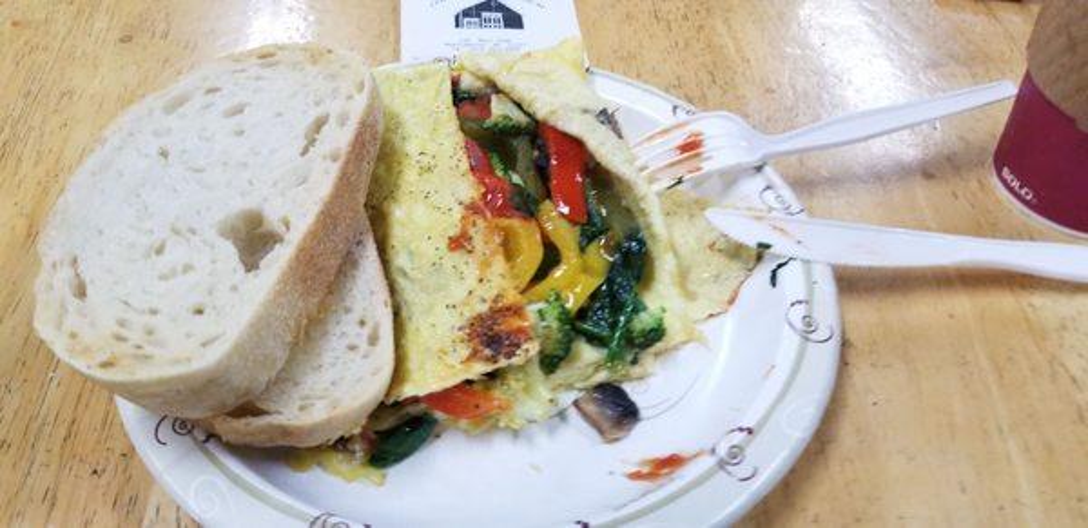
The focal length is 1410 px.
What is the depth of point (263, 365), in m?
0.439
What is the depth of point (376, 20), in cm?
65.6
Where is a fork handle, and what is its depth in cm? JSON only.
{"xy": [884, 120], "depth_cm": 52.7}
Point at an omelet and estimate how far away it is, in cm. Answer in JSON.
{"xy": [524, 240], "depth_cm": 49.6}
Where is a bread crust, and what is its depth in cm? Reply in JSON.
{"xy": [274, 303], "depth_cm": 44.2}
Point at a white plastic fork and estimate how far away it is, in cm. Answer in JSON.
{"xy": [757, 149], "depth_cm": 52.7}
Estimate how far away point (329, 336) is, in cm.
46.0
